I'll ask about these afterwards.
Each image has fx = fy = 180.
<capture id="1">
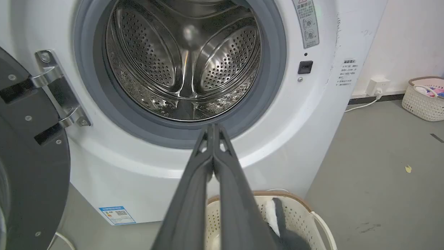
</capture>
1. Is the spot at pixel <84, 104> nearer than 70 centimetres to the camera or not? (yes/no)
yes
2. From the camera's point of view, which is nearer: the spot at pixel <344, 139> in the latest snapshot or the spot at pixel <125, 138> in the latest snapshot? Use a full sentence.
Of the spot at pixel <344, 139> in the latest snapshot and the spot at pixel <125, 138> in the latest snapshot, the one in front from the camera's view is the spot at pixel <125, 138> in the latest snapshot.
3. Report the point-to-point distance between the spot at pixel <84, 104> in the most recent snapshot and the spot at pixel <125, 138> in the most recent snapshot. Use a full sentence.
From the spot at pixel <84, 104> in the most recent snapshot to the spot at pixel <125, 138> in the most recent snapshot it is 9.5 centimetres.
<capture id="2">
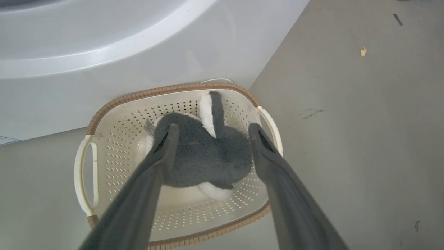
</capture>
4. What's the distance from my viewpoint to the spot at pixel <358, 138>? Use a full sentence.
Relative to the camera, the spot at pixel <358, 138> sits at a depth of 51.6 centimetres.
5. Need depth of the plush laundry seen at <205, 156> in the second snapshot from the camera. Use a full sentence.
The depth at the plush laundry seen at <205, 156> in the second snapshot is 31.2 centimetres.
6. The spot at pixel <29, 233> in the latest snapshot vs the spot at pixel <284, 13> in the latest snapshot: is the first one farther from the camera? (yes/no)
yes
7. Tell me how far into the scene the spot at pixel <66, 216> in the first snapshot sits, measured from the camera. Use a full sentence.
The camera sees the spot at pixel <66, 216> in the first snapshot at a depth of 58.2 centimetres.
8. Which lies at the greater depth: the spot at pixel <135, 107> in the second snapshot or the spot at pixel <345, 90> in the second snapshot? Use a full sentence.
Between the spot at pixel <135, 107> in the second snapshot and the spot at pixel <345, 90> in the second snapshot, the greater distance from the camera belongs to the spot at pixel <345, 90> in the second snapshot.
